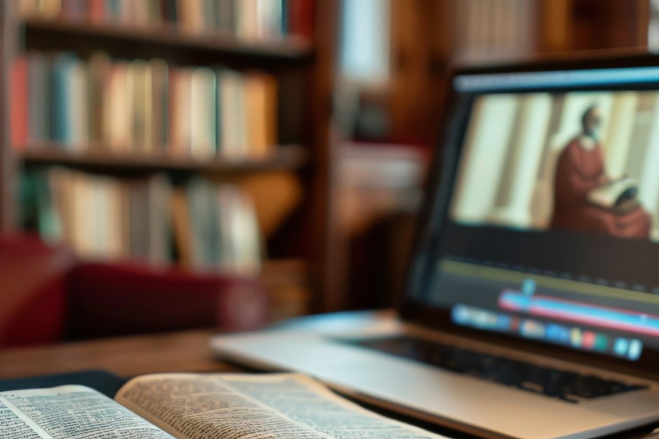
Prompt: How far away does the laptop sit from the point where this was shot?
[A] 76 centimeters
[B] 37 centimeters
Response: A

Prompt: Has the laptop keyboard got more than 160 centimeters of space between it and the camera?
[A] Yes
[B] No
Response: B

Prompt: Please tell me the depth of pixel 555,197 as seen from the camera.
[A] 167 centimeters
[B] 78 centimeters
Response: B

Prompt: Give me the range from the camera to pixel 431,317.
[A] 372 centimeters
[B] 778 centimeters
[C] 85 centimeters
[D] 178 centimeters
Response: C

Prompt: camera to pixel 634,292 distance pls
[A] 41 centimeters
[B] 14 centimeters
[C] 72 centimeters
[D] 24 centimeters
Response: C

